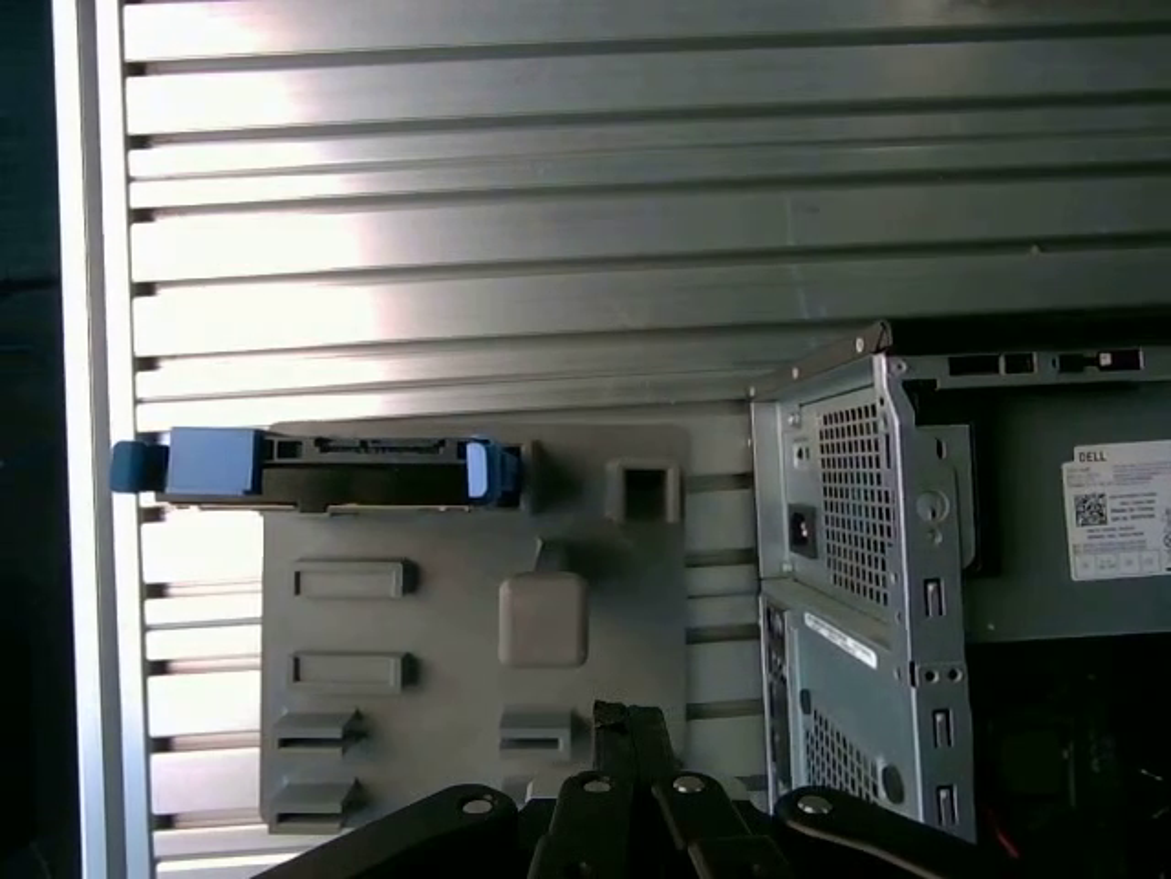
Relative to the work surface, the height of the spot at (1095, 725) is 0.7 inches.
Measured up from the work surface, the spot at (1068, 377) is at 6.6 inches.
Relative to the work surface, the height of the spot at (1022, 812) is 0.7 inches.
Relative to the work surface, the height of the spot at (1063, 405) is 6.2 inches.
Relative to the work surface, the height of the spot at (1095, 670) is 0.6 inches.
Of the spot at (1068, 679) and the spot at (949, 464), the spot at (1068, 679) is lower.
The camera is 15.0 inches above the work surface.
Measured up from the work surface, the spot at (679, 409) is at 0.0 inches.
